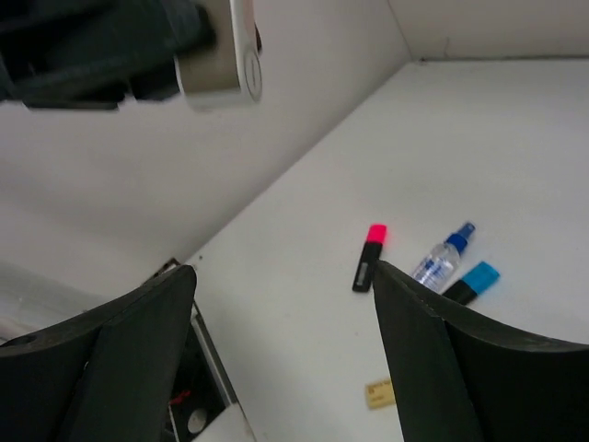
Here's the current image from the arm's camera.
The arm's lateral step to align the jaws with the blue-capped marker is 0.19 m right.
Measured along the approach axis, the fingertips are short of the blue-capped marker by 0.12 m.
